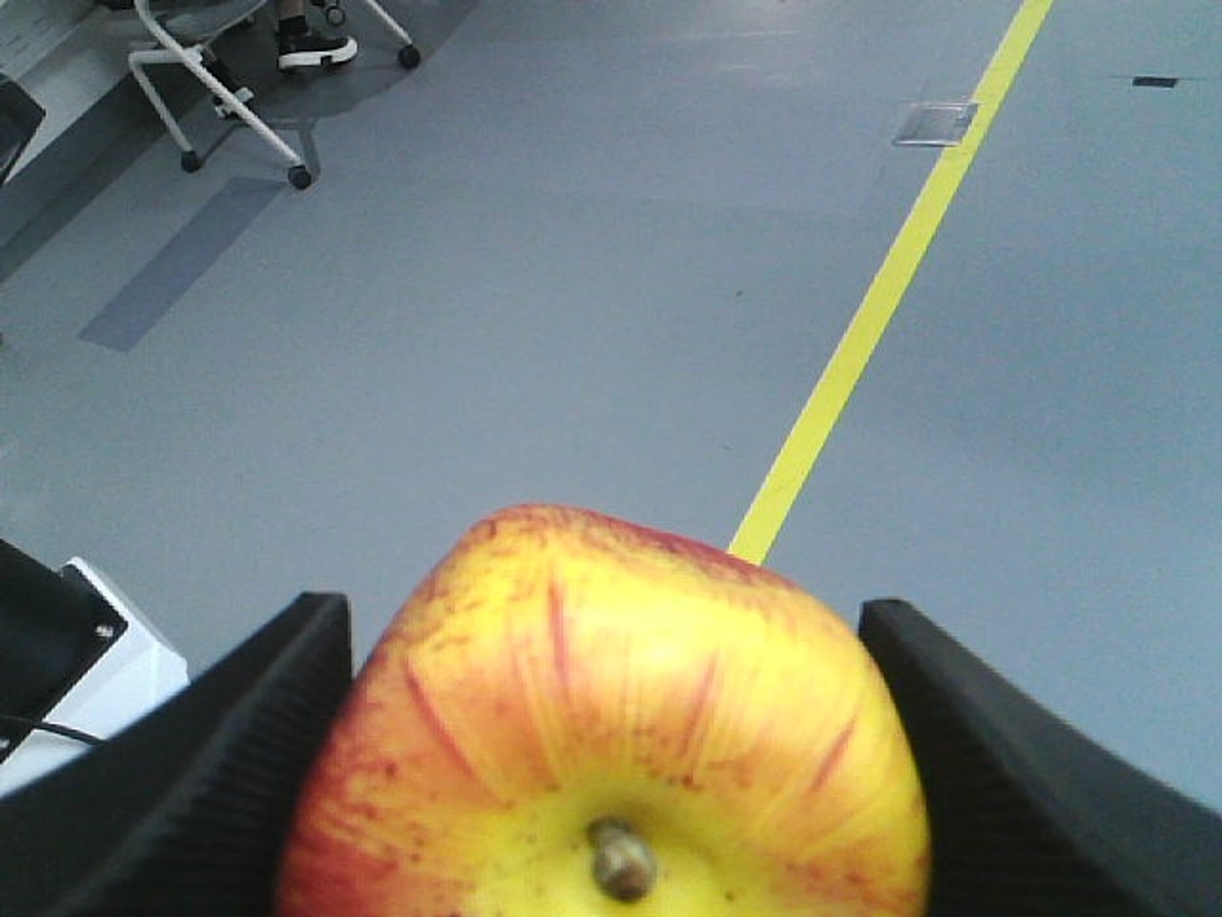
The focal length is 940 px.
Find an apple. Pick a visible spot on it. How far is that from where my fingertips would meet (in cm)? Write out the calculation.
Where the fingertips would meet: pixel (611, 662), depth ≈ 12.0 cm
Apple: pixel (604, 717), depth ≈ 9.0 cm
Ahead = object depth - fingertip depth = 9.0 - 12.0 = -3.0 cm
Right of the fingertips ≈ -0.1 cm
Down from the fingertips ≈ -0.2 cm
Distance = √(ahead² + right² + down²) = √((-3.0)² + (-0.1)² + (-0.2)²) = 3.0 cm
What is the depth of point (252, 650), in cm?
9.7
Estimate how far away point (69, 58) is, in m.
2.87
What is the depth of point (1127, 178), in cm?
151.1
